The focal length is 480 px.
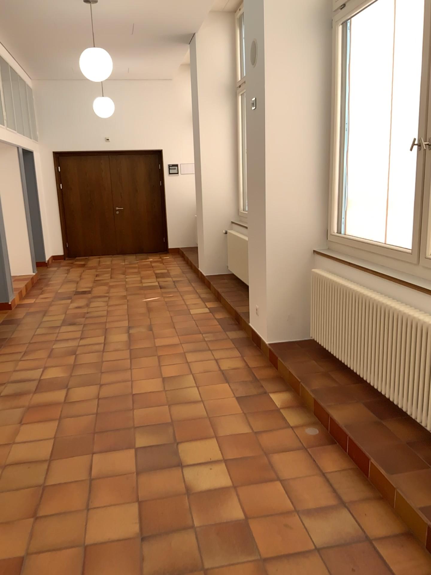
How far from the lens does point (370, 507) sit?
2318 mm

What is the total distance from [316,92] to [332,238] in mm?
1205

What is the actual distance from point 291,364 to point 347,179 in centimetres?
166

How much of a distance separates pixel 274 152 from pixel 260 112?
1.23ft

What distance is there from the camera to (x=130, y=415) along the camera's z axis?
328 cm

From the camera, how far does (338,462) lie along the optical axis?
2.68m

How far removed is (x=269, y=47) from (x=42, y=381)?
3.26 meters

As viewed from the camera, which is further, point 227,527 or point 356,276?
point 356,276

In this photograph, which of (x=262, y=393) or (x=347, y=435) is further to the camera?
(x=262, y=393)

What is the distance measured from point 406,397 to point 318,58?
2.73m

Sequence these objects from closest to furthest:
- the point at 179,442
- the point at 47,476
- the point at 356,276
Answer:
1. the point at 47,476
2. the point at 179,442
3. the point at 356,276

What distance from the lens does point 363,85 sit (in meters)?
3.98

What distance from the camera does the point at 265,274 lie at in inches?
169

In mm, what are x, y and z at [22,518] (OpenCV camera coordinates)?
(-927, 1146, 2309)

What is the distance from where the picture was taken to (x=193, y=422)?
125 inches

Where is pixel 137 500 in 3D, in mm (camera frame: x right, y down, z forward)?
(-391, 1106, 2410)

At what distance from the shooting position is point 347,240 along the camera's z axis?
3879mm

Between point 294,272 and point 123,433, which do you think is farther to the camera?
point 294,272

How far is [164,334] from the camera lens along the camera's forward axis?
497 cm

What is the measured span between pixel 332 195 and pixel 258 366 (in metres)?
1.60

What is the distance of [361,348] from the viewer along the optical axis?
3.26m

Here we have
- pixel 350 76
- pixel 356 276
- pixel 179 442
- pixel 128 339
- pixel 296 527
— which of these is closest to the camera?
pixel 296 527

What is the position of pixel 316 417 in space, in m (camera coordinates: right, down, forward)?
(0.67, 0.90, 3.14)
